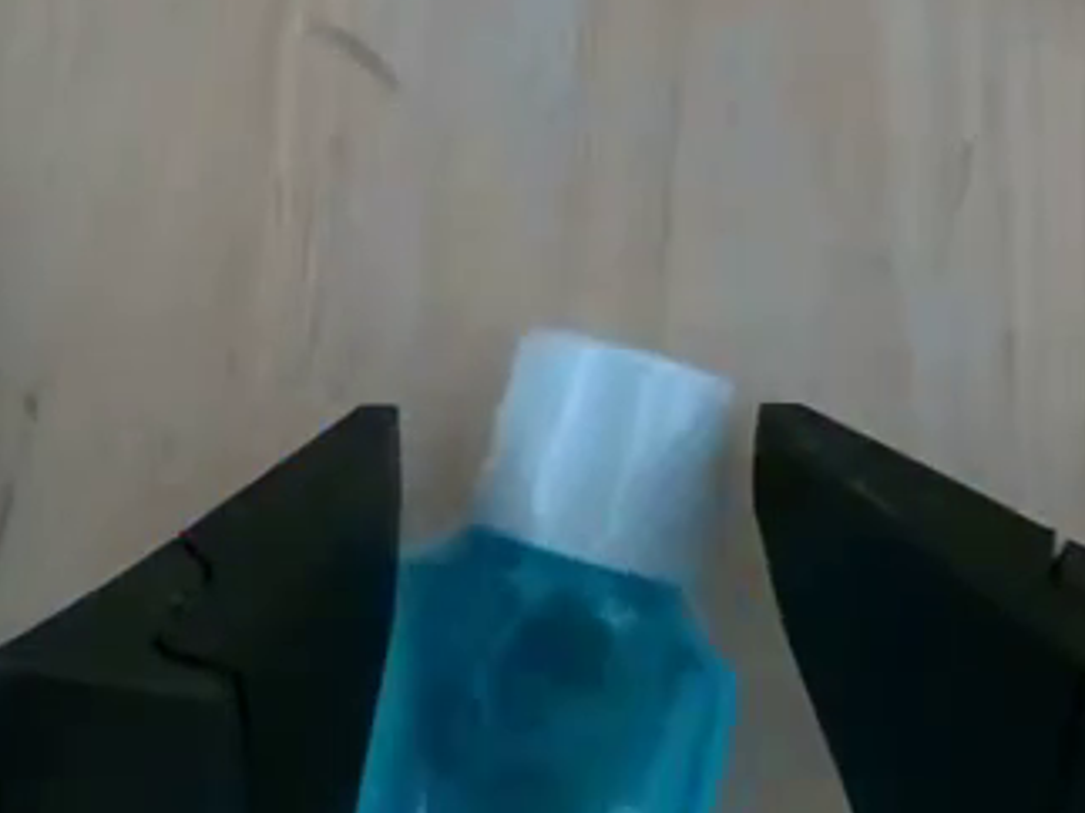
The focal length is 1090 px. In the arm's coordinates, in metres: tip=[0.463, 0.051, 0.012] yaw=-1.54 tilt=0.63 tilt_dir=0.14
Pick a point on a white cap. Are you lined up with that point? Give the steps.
White cap: at (613, 418)
Going straight down, the gripper lands at: (576, 450)
Gap right in the image: about 0.004 m
Gap up in the image: about 0.003 m
Image right, in the arm's axes = (cos(yaw), sin(yaw)) = (cos(-1.54), sin(-1.54)) = (0.031, -1.000)
Image up, in the arm's axes = (-sin(yaw), cos(yaw)) = (1.000, 0.031)
Move = gap right * image right + gap up * image up = 0.004 * (0.031, -1.000) + 0.003 * (1.000, 0.031) = (0.003, -0.004) m
New position = tip + move = (0.463, 0.051) + (0.003, -0.004) = (0.466, 0.047) m
Distance to move = sqrt(0.003^2 + (-0.004)^2) = 0.005 m
Lined up (within 0.02 m)? 0.005 < 0.02, so yes
